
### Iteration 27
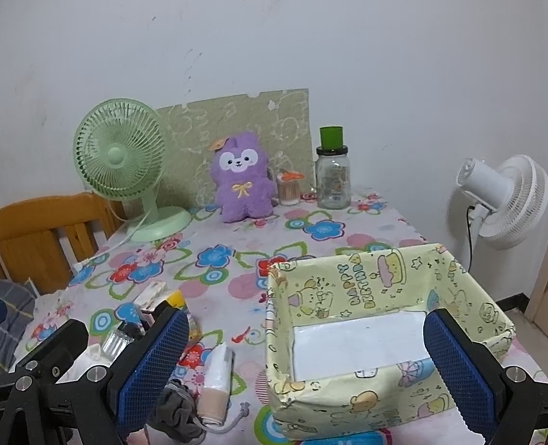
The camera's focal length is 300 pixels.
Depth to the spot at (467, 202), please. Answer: 33 inches
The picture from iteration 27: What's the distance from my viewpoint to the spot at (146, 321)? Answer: 12 inches

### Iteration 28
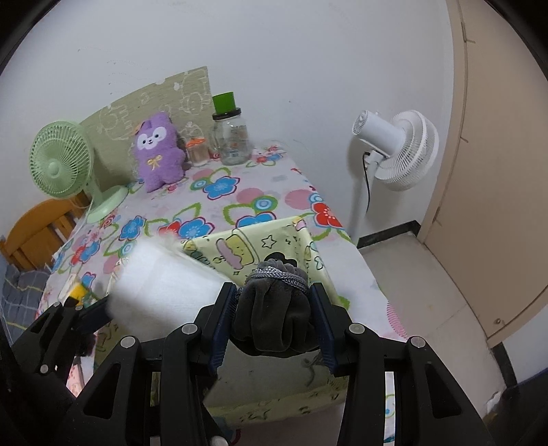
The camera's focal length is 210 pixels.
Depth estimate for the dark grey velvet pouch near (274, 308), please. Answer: 4 inches

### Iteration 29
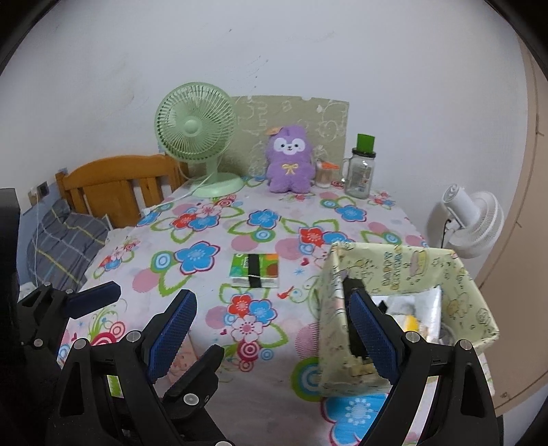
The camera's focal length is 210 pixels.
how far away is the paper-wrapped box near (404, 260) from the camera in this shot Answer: 9 inches
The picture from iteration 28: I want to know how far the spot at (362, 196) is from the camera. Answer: 34 inches
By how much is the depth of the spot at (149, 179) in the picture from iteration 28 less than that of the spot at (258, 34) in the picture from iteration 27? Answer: 7 inches
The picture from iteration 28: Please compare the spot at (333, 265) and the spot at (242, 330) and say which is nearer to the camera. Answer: the spot at (242, 330)
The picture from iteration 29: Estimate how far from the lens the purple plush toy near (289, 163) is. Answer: 22 inches
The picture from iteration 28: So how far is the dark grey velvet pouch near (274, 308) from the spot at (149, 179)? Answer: 21 inches
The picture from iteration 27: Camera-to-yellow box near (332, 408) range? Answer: 6 inches
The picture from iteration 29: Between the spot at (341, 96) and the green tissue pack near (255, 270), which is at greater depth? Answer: the spot at (341, 96)
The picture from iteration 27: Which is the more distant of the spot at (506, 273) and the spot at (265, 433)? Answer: the spot at (506, 273)
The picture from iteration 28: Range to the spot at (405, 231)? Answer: 47 inches
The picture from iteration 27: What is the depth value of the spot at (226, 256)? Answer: 21 inches
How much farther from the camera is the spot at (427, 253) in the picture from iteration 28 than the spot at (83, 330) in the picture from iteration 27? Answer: 37 inches
